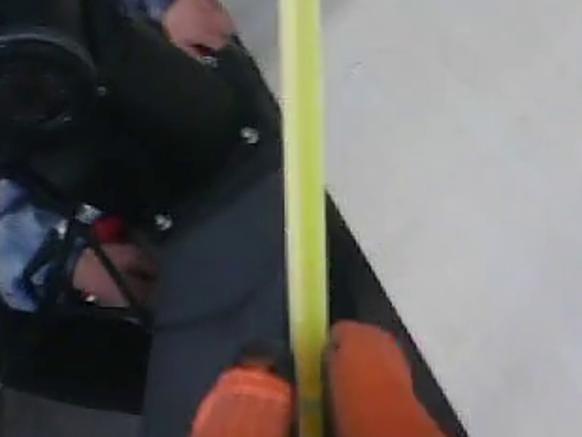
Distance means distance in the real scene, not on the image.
[request] Please give distance of pixel x=145, y=430 from pixel x=93, y=260.
[reply] It's about 3.9 in.
[request] Which of pixel x=543, y=213 and pixel x=145, y=430 is at the greater distance from the camera?
[reply] Pixel x=145, y=430 is further away.
[request] From where this photo was taken, how far away is pixel x=522, y=87?
[reply] About 16.4 in.
[request] Tell me which of pixel x=93, y=260 and pixel x=420, y=72 sits nearer to the lens.
[reply] Pretty sure it's pixel x=420, y=72.
[request] I'd like the distance from the camera to pixel x=138, y=70.
[reply] It's roughly 17.7 in from the lens.
